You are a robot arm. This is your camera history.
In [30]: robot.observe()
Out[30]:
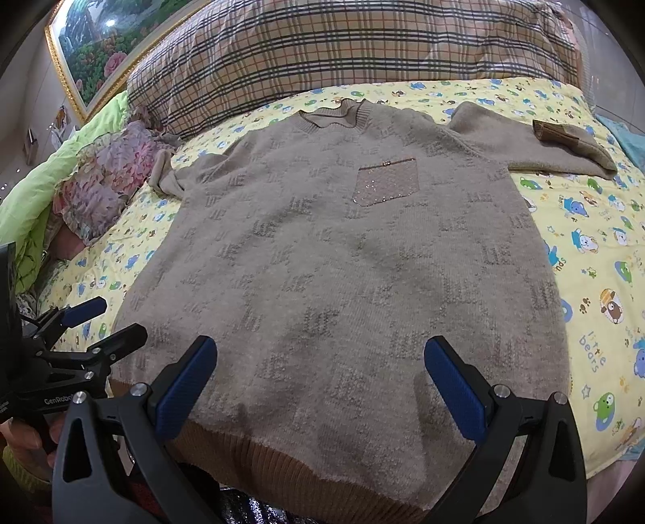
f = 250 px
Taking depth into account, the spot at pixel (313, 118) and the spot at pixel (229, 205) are 9.6 in apart.
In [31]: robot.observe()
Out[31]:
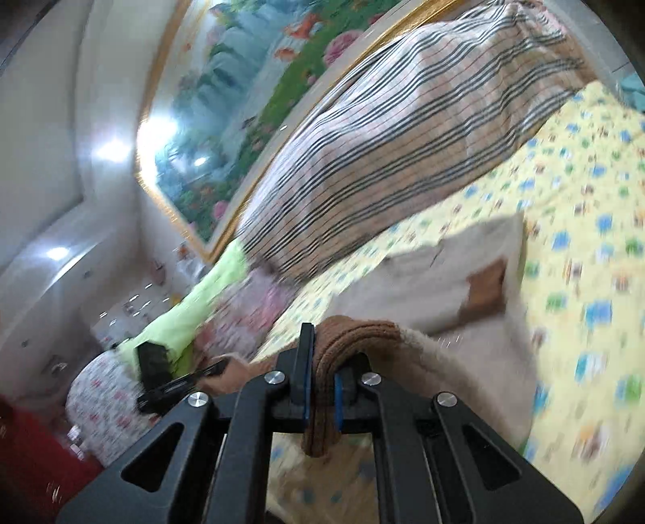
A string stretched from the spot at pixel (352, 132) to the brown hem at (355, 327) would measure 23.5 in.
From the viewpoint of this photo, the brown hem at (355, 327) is 3.9 in away.
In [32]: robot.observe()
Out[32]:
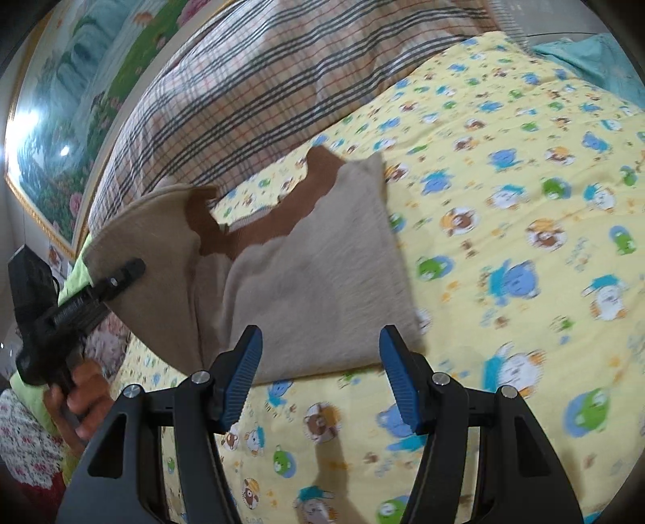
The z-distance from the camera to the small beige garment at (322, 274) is 8.4 in.
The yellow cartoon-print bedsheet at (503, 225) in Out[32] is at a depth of 5.8 in.
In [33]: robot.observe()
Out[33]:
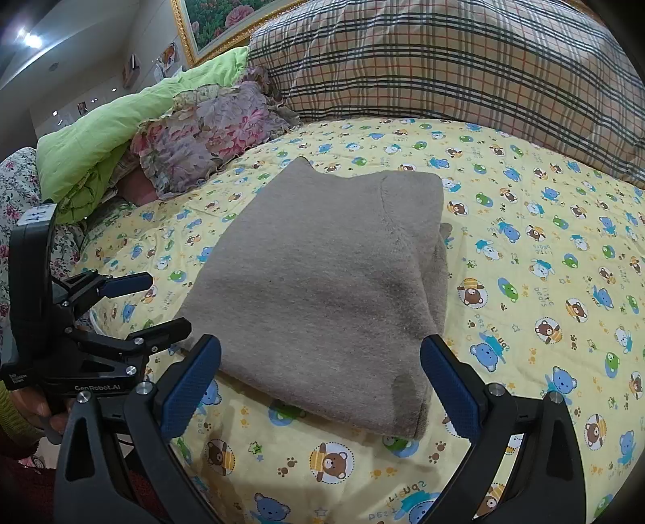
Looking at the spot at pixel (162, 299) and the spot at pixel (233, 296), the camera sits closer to the spot at pixel (233, 296).
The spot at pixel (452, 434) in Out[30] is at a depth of 3.7 in.
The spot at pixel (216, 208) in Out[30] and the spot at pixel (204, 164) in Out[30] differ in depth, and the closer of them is the spot at pixel (216, 208) in Out[30].
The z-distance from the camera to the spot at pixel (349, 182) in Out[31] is 25.3 in.
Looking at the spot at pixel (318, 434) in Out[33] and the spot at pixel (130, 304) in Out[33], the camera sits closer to the spot at pixel (318, 434) in Out[33].
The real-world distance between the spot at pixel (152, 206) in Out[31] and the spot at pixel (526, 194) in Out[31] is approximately 94.9 in.
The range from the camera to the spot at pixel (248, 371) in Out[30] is 6.3 in.
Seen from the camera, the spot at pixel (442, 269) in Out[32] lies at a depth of 6.4 in.
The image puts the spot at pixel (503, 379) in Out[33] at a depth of 5.5 in.
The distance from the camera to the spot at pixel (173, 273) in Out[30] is 10.2 in.
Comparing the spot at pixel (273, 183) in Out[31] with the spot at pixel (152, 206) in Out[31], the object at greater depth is the spot at pixel (152, 206) in Out[31].
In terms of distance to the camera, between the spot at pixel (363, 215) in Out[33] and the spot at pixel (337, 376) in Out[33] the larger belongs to the spot at pixel (363, 215) in Out[33].
